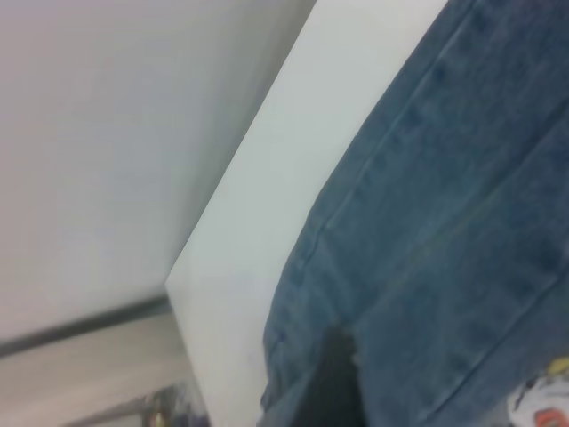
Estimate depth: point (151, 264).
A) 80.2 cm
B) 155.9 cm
A
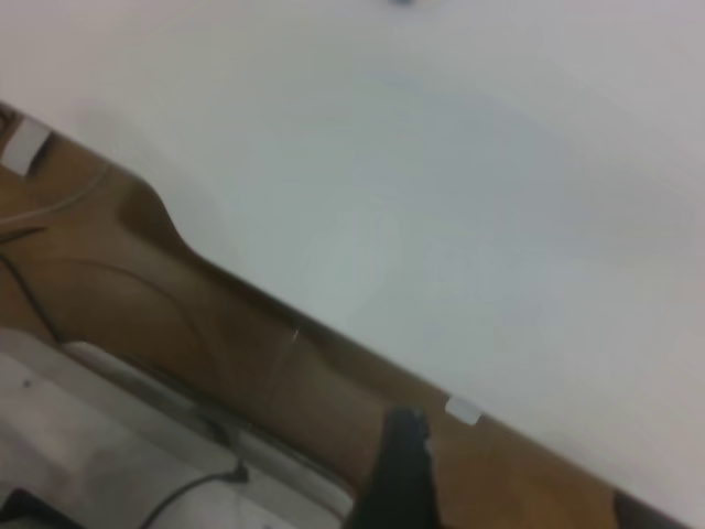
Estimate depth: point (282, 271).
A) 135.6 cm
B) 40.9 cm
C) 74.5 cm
B
